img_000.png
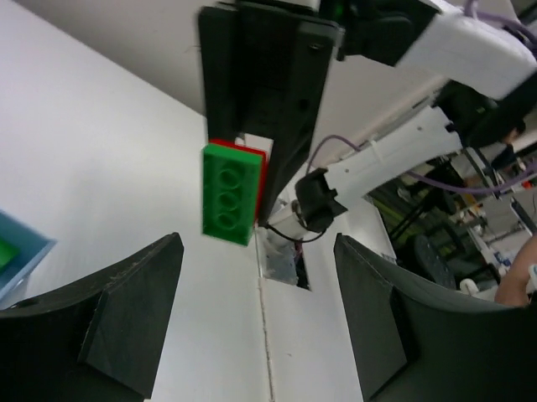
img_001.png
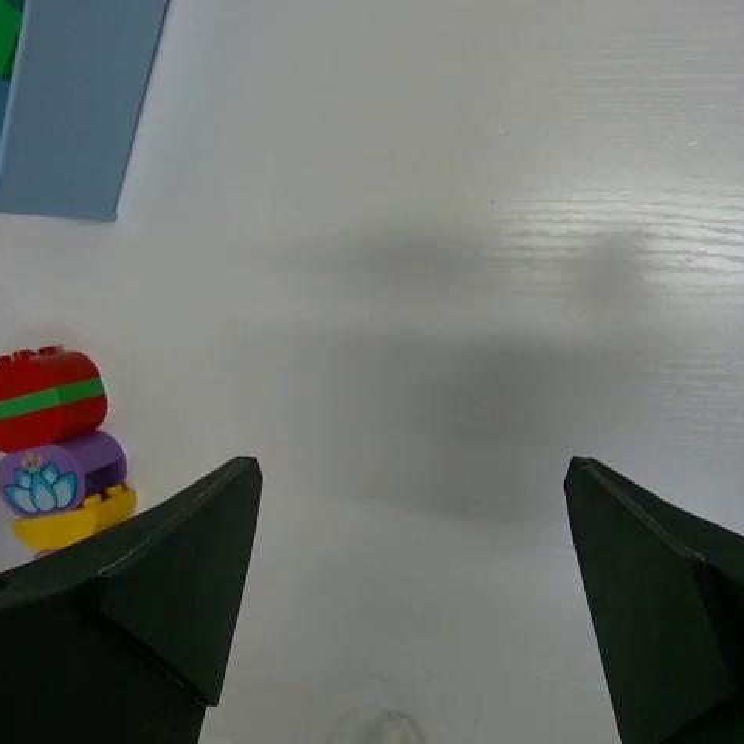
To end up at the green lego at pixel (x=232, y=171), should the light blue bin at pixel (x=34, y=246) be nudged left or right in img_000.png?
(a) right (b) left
a
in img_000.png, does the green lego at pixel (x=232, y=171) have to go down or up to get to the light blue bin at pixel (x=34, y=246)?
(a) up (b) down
b
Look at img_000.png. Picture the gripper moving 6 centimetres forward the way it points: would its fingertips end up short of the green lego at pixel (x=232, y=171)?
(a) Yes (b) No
b
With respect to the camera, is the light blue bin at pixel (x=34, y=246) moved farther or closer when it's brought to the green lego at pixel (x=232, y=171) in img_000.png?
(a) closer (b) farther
a
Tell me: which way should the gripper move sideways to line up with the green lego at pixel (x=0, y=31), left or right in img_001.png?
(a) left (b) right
a
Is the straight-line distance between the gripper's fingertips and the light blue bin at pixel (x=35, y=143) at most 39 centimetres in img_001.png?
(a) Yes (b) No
a
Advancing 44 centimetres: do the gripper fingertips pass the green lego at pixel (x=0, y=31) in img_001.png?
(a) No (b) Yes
b
